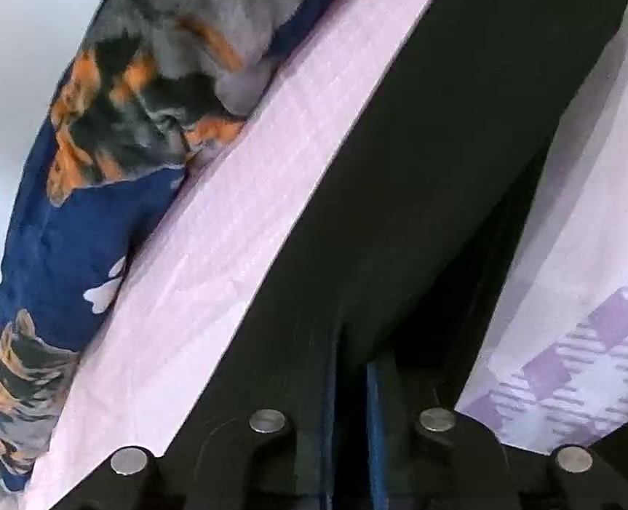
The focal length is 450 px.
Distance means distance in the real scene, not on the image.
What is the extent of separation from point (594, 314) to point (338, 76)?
186 millimetres

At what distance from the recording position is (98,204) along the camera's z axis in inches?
12.05

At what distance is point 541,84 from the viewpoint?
12.0 centimetres

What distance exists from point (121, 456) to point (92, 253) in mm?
300

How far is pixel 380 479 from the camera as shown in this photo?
69 mm

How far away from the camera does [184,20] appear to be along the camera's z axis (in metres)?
0.234

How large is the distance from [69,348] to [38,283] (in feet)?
0.303

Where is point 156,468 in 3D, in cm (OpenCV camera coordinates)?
(-2.9, 4.0, 7.3)

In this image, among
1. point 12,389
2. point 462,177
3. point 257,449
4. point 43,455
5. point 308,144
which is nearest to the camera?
point 257,449

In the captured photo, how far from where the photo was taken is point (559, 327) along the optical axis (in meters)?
0.116

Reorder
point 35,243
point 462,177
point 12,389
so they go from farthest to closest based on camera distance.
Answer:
1. point 12,389
2. point 35,243
3. point 462,177

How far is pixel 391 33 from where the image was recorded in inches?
8.49

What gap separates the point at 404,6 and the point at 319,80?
2.61 inches

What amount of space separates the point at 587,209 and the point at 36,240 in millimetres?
378

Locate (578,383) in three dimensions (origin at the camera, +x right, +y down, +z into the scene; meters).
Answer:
(0.073, 0.037, 0.107)

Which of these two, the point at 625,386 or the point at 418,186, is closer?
the point at 625,386

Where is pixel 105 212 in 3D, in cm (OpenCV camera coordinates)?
(-15.7, -3.0, 31.2)

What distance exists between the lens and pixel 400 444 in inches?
3.02

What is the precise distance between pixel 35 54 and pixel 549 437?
463 millimetres

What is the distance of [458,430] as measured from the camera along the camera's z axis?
0.248 feet

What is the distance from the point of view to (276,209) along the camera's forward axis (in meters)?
0.241

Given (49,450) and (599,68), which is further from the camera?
(49,450)
